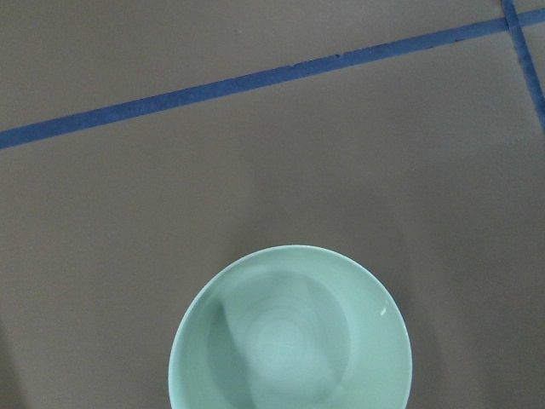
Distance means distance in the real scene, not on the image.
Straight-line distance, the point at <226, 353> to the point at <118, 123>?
14.7 cm.

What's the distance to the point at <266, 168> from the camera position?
24.3 cm.

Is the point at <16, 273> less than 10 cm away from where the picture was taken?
No.

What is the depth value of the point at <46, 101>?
22.6 cm.

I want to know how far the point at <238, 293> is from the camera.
22.7 cm.

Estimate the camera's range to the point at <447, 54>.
26.9 cm.

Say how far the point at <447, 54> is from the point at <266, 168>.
14.8 cm.

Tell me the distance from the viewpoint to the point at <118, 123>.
23.2 cm.

